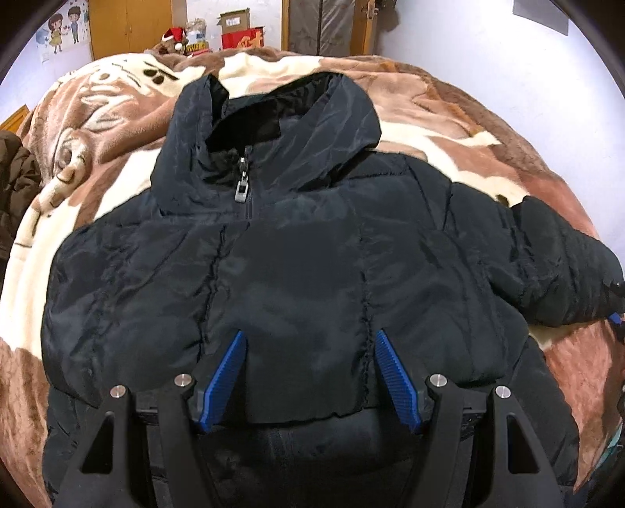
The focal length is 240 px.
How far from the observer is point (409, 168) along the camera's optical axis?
22.6 cm

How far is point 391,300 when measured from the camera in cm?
13.9

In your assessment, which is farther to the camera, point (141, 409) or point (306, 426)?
point (306, 426)

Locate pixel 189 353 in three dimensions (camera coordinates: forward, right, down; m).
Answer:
(0.119, -0.068, 0.048)

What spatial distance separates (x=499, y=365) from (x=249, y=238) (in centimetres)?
21.1

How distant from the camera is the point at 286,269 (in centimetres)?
14.9

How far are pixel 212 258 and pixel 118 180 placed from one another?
31.1 cm

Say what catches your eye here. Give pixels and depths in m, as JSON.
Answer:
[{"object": "fleece blanket", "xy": [449, 117], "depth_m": 0.399}, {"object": "black puffer jacket", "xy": [297, 250], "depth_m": 0.159}]

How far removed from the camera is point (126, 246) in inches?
6.28

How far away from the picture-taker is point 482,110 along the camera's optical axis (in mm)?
413

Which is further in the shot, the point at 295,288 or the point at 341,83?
the point at 341,83

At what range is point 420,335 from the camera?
128 mm

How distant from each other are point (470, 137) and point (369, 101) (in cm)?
28.9

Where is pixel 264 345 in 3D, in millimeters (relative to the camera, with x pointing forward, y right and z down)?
(124, -24, 41)

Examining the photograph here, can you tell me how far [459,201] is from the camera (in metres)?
0.212

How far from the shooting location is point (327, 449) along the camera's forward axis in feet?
0.369

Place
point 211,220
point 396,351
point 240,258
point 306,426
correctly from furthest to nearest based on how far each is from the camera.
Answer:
point 211,220, point 240,258, point 306,426, point 396,351

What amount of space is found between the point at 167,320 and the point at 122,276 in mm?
62
